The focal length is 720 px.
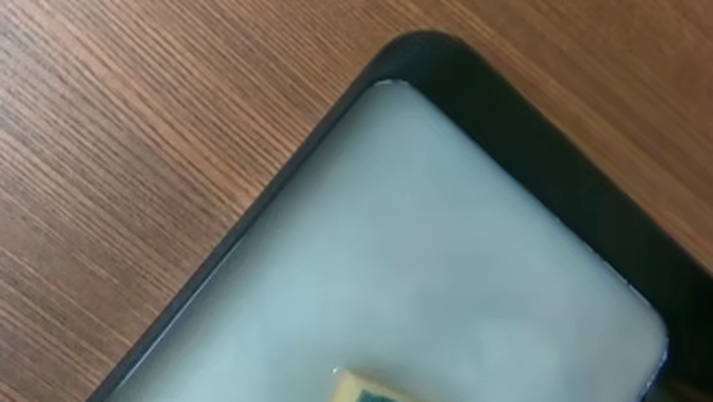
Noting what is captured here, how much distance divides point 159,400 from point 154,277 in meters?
0.044

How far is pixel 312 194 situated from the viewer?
277mm

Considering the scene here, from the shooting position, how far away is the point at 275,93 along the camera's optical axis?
28.0cm

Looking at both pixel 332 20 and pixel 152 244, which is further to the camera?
pixel 332 20

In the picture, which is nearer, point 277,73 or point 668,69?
point 277,73

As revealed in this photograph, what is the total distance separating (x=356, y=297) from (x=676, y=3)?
0.207 metres

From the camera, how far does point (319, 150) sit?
0.279 m

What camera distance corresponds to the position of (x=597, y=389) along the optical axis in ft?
1.003

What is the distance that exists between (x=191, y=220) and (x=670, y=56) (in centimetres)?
23.0

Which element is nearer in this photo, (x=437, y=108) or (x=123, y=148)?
(x=123, y=148)

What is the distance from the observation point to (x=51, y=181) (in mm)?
251

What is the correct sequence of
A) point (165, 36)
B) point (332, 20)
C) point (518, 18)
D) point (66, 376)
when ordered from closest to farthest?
point (66, 376) → point (165, 36) → point (332, 20) → point (518, 18)

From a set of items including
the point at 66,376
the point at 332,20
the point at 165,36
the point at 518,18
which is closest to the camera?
the point at 66,376

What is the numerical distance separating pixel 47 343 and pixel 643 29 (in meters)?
0.287

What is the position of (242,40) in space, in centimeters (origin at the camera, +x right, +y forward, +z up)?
(-4.6, 27.8, 6.4)

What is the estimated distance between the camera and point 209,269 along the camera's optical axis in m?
0.261

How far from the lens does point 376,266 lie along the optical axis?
0.282 m

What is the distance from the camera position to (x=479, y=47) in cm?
31.0

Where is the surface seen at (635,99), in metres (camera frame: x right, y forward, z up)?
(0.123, 0.330, 0.045)

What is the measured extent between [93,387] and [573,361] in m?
0.190

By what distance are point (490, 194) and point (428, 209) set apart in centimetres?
2.8

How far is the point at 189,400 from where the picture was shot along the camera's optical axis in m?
0.257

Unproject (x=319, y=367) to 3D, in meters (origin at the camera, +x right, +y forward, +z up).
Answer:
(-0.015, 0.273, -0.063)
